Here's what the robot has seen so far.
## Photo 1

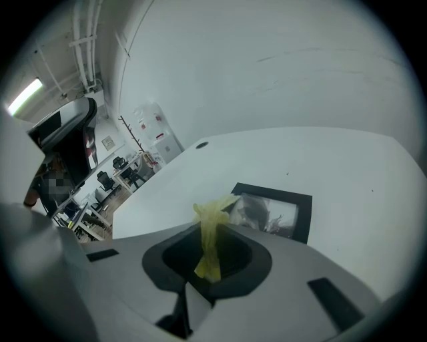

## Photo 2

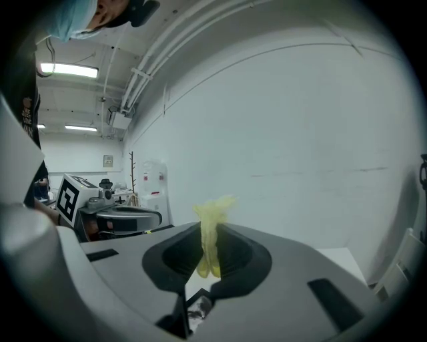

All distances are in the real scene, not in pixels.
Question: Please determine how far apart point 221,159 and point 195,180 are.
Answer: Roughly 34.3 cm.

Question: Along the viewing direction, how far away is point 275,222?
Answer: Roughly 56.4 cm.

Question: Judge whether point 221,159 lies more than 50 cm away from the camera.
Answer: Yes.

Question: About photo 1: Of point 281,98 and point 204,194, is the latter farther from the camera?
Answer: No.

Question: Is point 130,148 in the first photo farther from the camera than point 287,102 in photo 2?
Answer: Yes.

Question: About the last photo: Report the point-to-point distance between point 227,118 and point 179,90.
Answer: Roughly 104.3 cm.

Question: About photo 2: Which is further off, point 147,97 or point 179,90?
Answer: Point 147,97.

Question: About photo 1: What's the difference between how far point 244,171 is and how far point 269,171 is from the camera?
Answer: Roughly 3.4 cm.

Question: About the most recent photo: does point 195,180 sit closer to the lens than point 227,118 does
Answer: No.

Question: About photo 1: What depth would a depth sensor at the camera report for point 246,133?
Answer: Roughly 39.1 cm.

